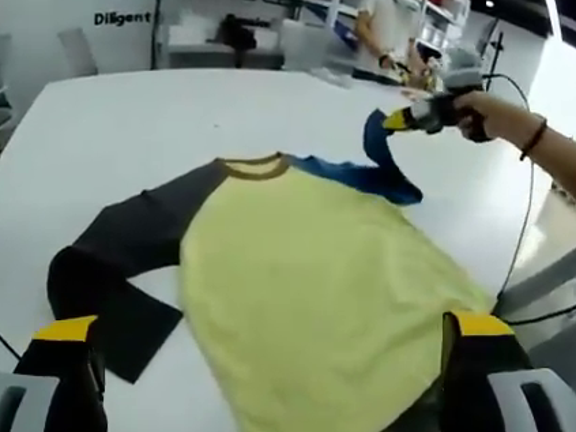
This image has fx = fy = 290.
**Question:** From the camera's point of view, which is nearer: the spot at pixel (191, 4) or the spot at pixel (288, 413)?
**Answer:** The spot at pixel (288, 413).

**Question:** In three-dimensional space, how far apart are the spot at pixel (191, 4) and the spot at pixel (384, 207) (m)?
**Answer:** 2.63 m.

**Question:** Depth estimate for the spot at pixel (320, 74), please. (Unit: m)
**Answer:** 1.25 m.

